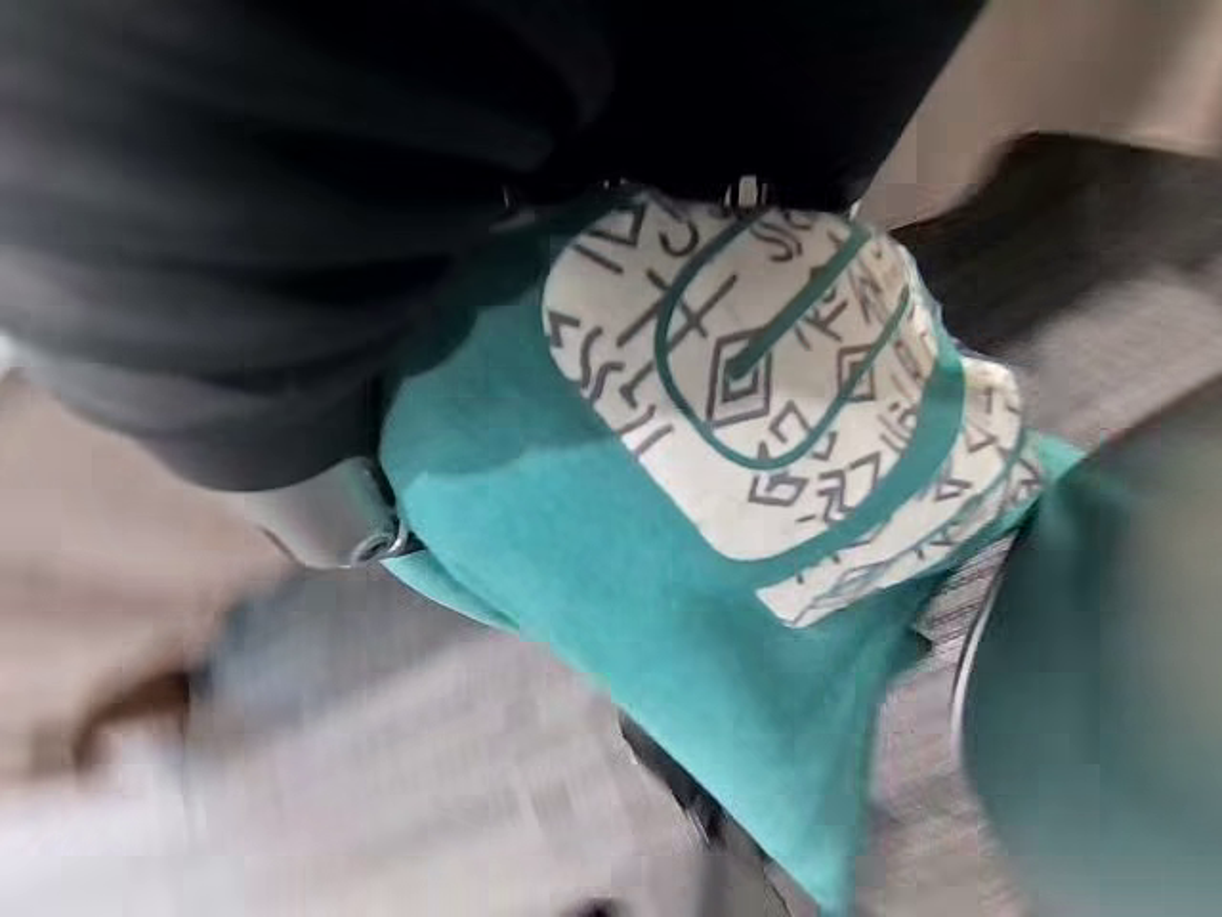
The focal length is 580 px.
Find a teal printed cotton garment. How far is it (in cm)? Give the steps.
Position in the image: (629, 629)
Opposite edges: (592, 677), (913, 264)
Size in the image = √((913 − 592)² + (677 − 264)²) = 523 px
Physical size ≈ 8.0 cm
Distance from the camera = focal length × physical size / size in the image = 580 × 8.0 / 523 = 8.9 cm
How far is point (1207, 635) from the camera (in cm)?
11.3
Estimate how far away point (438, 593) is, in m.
0.098
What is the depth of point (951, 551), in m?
0.099
